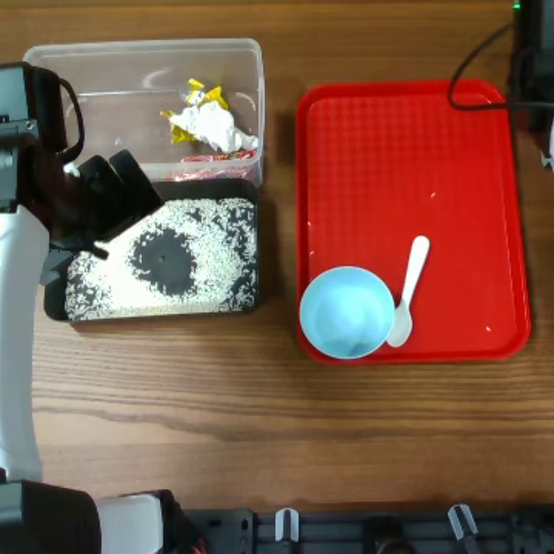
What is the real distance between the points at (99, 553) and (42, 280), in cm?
29.2
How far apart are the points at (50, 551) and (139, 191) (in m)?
0.359
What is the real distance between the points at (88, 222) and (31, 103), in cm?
11.6
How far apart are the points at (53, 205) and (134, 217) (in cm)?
14.1
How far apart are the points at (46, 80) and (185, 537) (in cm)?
46.1
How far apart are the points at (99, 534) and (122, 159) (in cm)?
35.4
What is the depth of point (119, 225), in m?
0.653
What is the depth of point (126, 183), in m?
0.671
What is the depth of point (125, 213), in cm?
65.0
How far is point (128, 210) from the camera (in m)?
0.650
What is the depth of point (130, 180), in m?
0.672
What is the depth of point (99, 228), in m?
0.648
